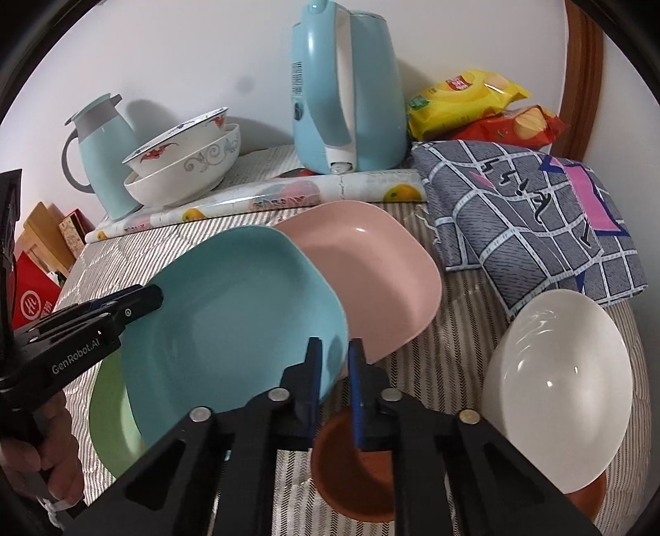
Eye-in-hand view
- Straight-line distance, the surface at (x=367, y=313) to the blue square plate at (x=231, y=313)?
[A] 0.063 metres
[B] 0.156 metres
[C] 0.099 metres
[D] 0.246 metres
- [C] 0.099 metres
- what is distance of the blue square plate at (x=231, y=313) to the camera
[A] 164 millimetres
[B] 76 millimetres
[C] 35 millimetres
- [A] 164 millimetres
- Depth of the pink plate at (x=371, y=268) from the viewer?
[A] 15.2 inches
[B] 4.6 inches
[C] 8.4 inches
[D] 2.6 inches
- [C] 8.4 inches
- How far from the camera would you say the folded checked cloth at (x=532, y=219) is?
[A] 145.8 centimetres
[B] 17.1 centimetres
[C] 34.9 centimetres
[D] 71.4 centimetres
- [B] 17.1 centimetres
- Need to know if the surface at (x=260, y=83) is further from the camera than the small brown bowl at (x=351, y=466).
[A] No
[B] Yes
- [B] Yes
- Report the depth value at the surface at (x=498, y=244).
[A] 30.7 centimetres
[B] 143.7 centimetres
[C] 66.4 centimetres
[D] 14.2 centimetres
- [D] 14.2 centimetres
